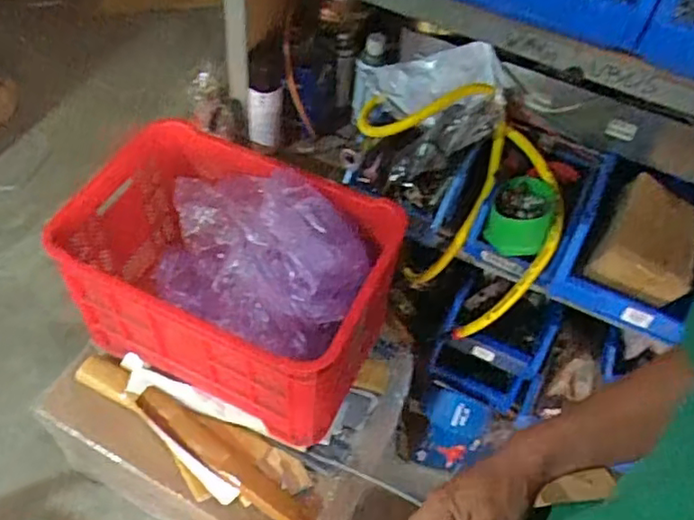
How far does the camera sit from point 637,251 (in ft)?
3.32

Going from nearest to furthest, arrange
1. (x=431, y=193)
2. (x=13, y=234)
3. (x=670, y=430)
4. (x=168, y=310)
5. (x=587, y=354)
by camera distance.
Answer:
(x=670, y=430) → (x=168, y=310) → (x=431, y=193) → (x=587, y=354) → (x=13, y=234)

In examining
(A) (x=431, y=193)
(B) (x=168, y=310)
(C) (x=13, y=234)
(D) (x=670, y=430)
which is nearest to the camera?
(D) (x=670, y=430)

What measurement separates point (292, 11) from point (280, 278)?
0.46 metres

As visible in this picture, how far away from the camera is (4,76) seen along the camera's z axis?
1.95 meters

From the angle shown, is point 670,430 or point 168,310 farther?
point 168,310

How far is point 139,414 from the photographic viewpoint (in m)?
1.16

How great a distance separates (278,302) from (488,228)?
1.238 ft

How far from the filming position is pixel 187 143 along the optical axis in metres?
1.14

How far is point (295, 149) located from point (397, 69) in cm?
29.0

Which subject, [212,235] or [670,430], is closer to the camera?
[670,430]

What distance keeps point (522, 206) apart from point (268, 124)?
1.645ft

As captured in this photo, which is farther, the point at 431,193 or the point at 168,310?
the point at 431,193

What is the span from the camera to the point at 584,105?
3.367 ft

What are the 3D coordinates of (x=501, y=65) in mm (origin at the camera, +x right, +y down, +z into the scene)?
(260, -327, 1053)

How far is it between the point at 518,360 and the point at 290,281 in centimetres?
49.5

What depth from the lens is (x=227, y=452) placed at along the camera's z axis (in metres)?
1.11

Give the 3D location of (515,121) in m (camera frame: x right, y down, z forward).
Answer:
(0.291, -0.239, 1.087)

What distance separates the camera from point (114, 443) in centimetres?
114.6

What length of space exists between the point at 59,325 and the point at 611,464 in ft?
4.71

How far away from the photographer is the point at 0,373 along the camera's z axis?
1.50m

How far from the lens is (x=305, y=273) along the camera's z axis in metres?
1.04

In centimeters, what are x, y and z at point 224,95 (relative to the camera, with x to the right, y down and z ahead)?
(-24.7, -33.1, 125.1)
